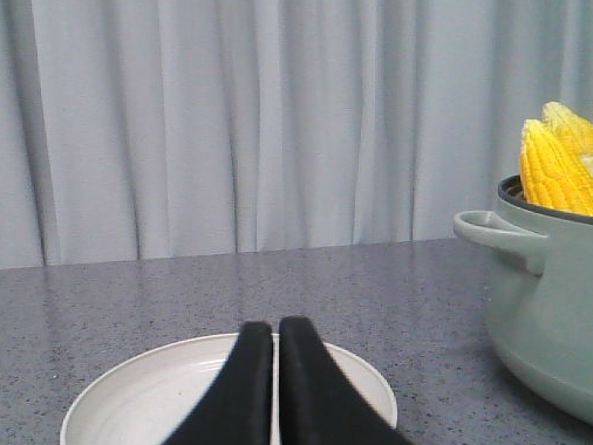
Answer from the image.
one word, left or right: which side of the pot near (573, 310) is the bare white plate near (130, 408) on in the picture? Answer in JSON. Answer: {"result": "left"}
In the image, going from the pot near (573, 310) to the bare white plate near (130, 408), is the direction up or down? Answer in JSON. Answer: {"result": "down"}
